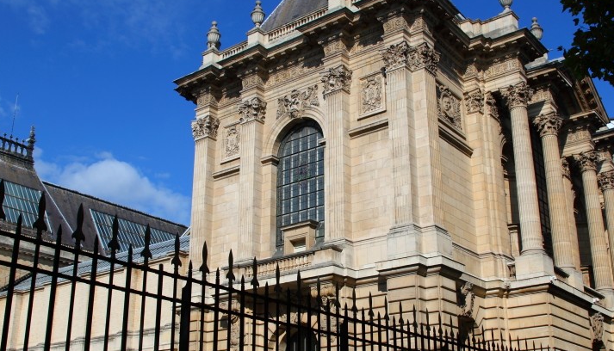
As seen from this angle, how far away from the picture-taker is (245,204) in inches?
909

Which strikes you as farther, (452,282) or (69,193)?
(69,193)

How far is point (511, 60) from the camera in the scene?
23481 millimetres

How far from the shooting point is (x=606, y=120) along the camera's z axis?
3175cm

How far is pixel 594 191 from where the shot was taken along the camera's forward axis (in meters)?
27.8

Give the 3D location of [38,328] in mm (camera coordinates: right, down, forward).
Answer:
(-13259, 7548, 36763)

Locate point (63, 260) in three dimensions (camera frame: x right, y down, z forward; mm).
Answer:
(-13551, 4722, 41501)

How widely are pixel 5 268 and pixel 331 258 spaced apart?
30.4 metres

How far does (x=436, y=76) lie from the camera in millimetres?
21803

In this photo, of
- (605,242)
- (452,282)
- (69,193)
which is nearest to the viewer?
(452,282)

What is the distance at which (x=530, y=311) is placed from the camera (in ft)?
67.0

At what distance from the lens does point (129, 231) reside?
169 feet

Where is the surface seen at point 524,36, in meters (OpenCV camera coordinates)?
(6.79, -4.33, 23.18)

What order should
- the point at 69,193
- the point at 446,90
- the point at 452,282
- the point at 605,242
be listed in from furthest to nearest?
the point at 69,193 → the point at 605,242 → the point at 446,90 → the point at 452,282

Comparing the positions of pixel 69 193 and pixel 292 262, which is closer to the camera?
pixel 292 262

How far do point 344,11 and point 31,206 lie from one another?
31.2 meters

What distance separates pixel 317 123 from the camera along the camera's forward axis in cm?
2317

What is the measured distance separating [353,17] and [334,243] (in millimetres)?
6861

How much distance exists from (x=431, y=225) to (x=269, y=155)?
6705 mm

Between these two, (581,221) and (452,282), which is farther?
(581,221)

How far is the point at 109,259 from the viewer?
191 inches

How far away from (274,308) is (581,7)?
12.6 meters

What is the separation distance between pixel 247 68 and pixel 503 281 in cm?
1077
